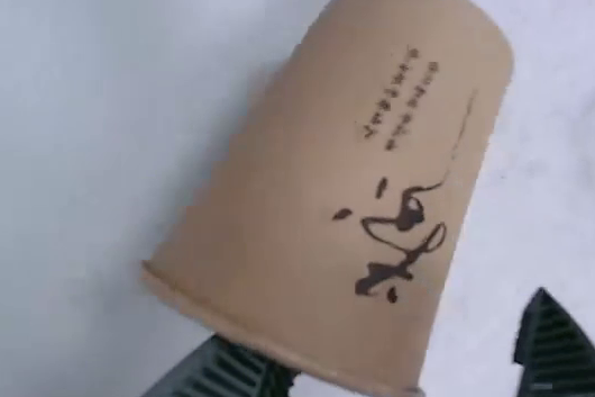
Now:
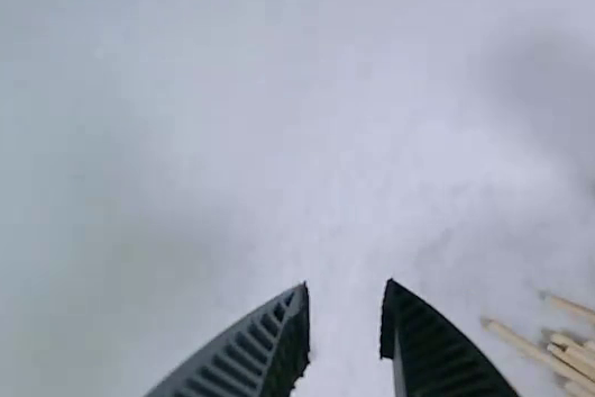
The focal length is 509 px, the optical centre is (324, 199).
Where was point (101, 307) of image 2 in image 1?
[79, 208]
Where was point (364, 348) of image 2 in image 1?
[497, 273]
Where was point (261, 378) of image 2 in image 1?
on the gripper
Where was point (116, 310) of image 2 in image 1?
[102, 214]
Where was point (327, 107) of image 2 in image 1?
out of view
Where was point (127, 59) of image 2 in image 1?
out of view
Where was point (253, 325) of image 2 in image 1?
on the gripper
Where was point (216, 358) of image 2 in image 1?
on the gripper
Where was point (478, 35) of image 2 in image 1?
out of view
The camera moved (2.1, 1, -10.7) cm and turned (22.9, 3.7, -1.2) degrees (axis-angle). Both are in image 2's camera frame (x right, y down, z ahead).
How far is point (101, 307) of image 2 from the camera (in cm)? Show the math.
In image 1: (79, 208)
Lens distortion: small
With the camera's turn undone = (79, 208) rotated by (-22.9, -3.7, 1.2) degrees = (9, 423)
Disparity in y = 423 - 307 = 116 px
Pixels from centre = 423 - 199 = 224 px
Depth = (focal length · move down - pixels from centre · move ahead) / disparity = (509 · 1 - 224 · (-10.7)) / 116 = (509 - (-2396.8)) / 116 = 2905.8 / 116 = 25.1 cm
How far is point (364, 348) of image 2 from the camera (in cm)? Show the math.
In image 1: (497, 273)
Lens distortion: small
With the camera's turn undone = (497, 273) rotated by (-22.9, -3.7, 1.2) degrees = (480, 507)
Disparity in y = 507 - 348 = 159 px
Pixels from centre = 507 - 199 = 308 px
Depth = (focal length · move down - pixels from centre · move ahead) / disparity = (509 · 1 - 308 · (-10.7)) / 159 = (509 - (-3295.6)) / 159 = 3804.6 / 159 = 23.9 cm
